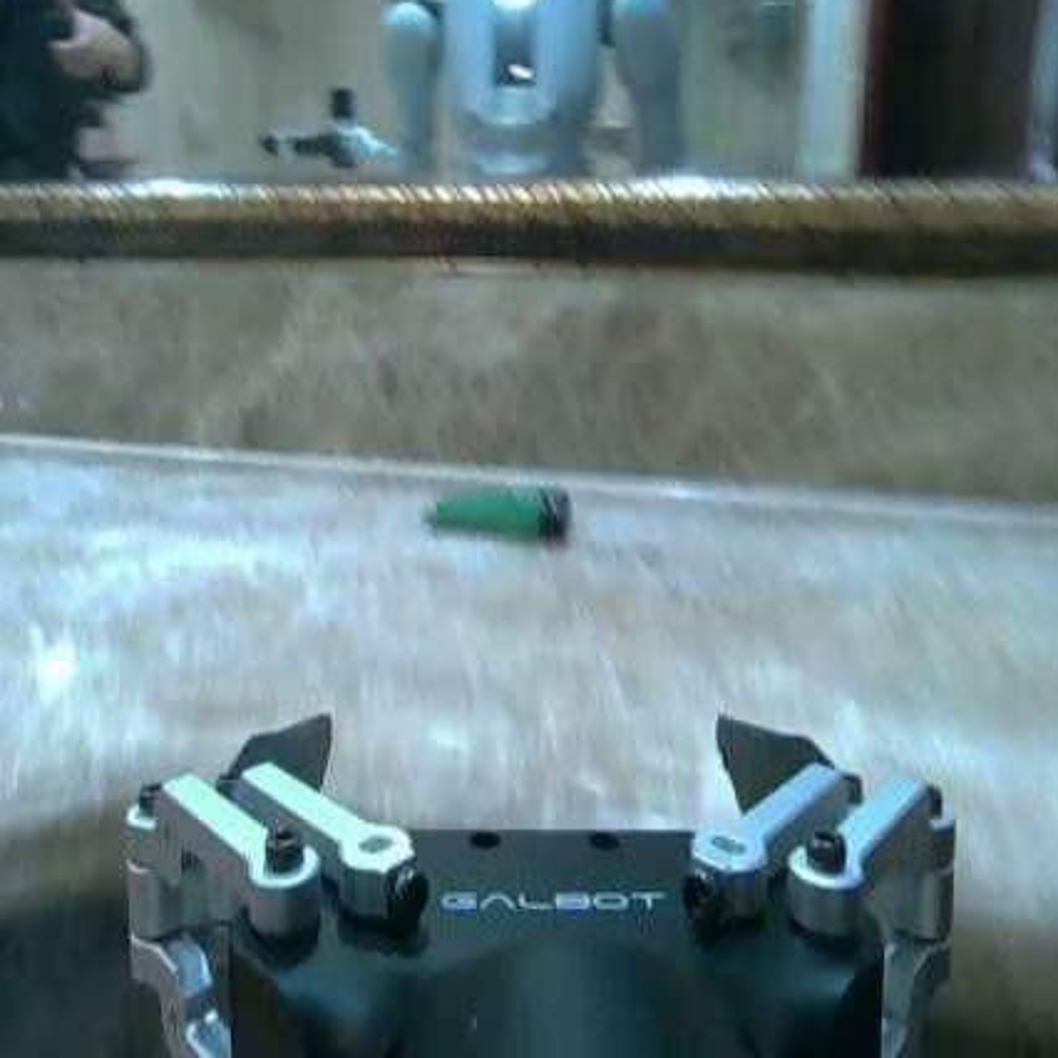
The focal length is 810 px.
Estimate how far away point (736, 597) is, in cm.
45.8
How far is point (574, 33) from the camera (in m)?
1.325
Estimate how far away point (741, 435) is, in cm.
61.4
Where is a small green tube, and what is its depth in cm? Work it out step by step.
Pixel: (495, 512)
Opposite edges: (425, 516), (569, 516)
Size in pixels = 569 - 425 = 144 px
Physical size ≈ 10.0 cm
Depth = focal length * physical size / size in pixels = 810 * 10.0 / 144 = 56.2 cm
